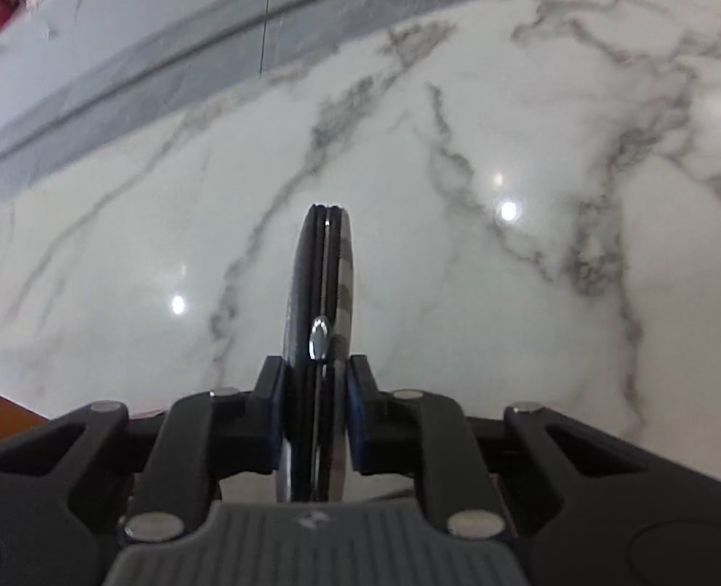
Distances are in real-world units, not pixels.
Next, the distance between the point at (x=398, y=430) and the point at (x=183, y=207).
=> ~0.305 m.
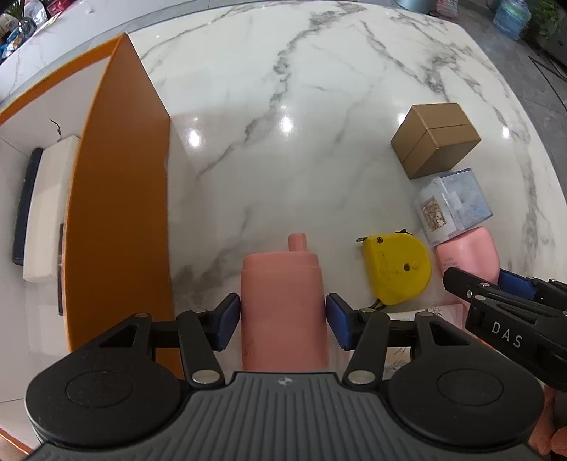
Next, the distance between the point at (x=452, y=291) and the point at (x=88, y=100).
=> ~0.351 m.
